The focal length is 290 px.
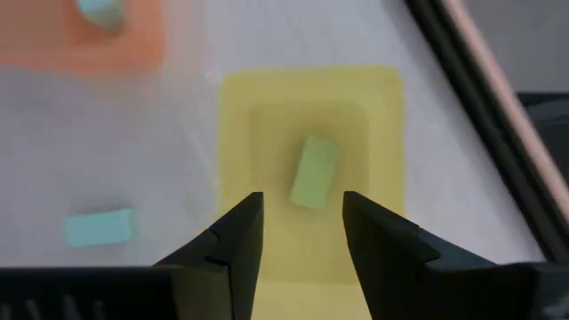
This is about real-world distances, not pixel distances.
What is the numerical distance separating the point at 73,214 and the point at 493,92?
0.41m

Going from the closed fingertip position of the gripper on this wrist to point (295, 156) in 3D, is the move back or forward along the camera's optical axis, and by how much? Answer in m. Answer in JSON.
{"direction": "forward", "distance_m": 0.157}

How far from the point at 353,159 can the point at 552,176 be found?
16.5 cm

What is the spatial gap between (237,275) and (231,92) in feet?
0.76

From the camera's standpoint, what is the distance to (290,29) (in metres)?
0.27

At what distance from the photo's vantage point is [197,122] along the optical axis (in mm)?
277

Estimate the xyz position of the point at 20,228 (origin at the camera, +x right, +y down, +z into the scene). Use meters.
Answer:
(-0.269, 0.069, 0.293)

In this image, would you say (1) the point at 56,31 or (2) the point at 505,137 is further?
(1) the point at 56,31

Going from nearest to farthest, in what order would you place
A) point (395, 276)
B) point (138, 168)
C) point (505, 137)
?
1. point (395, 276)
2. point (505, 137)
3. point (138, 168)

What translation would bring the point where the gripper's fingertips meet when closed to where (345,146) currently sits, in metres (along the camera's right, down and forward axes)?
(0.045, -0.031, 0.152)

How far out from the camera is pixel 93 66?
0.25 metres

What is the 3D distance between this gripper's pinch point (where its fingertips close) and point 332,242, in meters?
0.17

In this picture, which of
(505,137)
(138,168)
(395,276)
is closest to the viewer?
(395,276)

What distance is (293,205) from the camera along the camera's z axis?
0.27 m

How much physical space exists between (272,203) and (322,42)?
15.5cm

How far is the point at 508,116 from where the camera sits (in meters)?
0.24

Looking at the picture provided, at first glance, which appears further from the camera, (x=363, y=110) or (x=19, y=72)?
(x=19, y=72)

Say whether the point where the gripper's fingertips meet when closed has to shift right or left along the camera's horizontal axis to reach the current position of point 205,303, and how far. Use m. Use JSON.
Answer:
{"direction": "left", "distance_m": 0.023}

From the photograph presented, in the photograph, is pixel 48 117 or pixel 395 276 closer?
pixel 395 276

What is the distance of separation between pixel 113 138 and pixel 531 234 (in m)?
0.39

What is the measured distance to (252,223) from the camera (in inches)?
3.17

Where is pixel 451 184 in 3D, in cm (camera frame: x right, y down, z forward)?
(14.8, 2.1, 25.4)

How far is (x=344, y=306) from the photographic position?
263 mm

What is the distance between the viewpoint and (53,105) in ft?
0.95

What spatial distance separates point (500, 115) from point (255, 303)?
271mm

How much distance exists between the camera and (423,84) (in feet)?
0.84

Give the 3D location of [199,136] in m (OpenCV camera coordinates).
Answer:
(-0.080, -0.023, 0.277)
